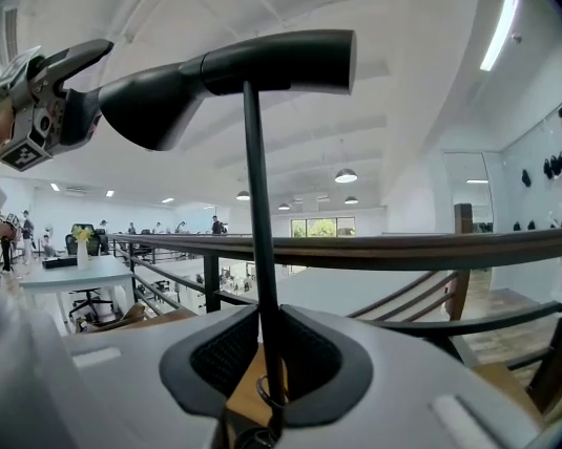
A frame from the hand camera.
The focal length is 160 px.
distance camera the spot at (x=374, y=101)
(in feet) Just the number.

9

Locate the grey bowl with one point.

Not in the image

